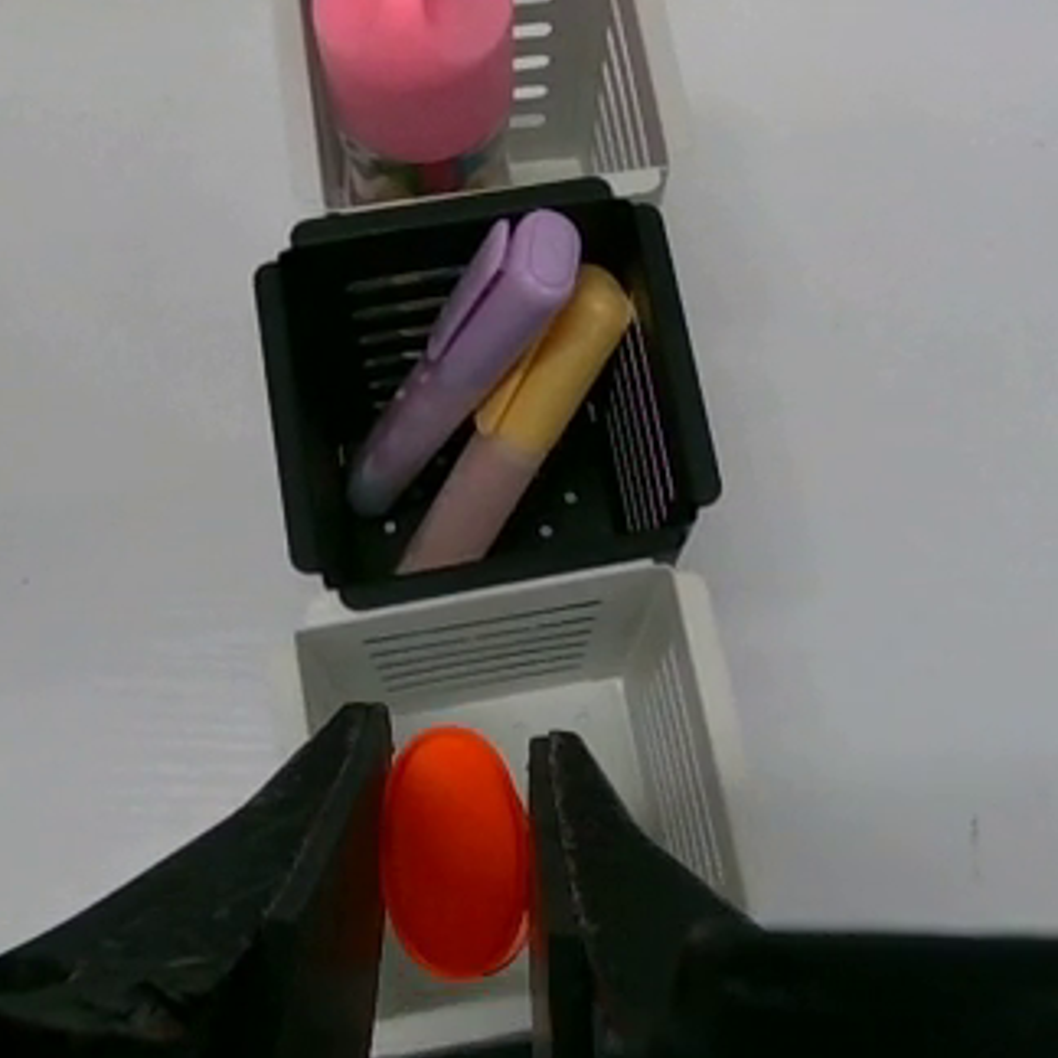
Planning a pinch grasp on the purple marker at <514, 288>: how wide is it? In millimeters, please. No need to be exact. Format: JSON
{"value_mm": 18}
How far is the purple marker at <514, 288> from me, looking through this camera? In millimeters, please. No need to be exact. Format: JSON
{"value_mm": 262}
